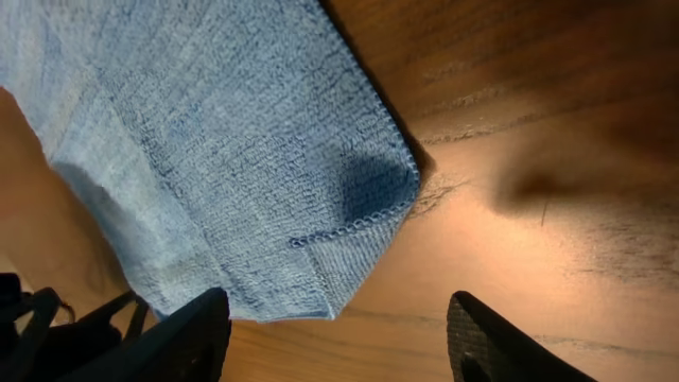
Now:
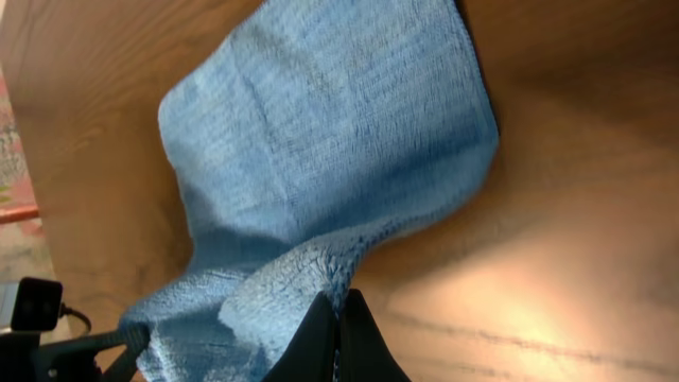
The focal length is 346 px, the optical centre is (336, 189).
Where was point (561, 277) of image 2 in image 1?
[494, 253]
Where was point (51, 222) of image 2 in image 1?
out of view
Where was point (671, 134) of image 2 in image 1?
[623, 45]
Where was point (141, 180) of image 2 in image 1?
[43, 176]
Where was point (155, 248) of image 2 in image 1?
[86, 246]
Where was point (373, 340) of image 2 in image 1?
on the gripper
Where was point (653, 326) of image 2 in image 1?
[603, 303]
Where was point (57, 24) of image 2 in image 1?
out of view
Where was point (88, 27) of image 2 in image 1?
out of view
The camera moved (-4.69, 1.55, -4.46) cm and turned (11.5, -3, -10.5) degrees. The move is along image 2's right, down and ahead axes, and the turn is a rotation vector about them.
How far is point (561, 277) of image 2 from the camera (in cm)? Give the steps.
Same point in image 1: (494, 253)
Lens distortion: small
Corrected for the turn = (494, 253) rotated by (-11.5, 3, 10.5) degrees = (506, 364)
Disparity in y = 364 - 277 = 87 px
Pixels from centre = 364 - 189 = 175 px
Depth = (focal length × move down - pixels from centre × move ahead) / disparity = (346 × 1.55 - 175 × (-4.46)) / 87 = (536.3 - (-780.5)) / 87 = 1316.8 / 87 = 15.1 cm
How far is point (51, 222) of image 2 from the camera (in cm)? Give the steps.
Same point in image 1: out of view, so can't triangulate
Estimated depth ≈ 73.0 cm
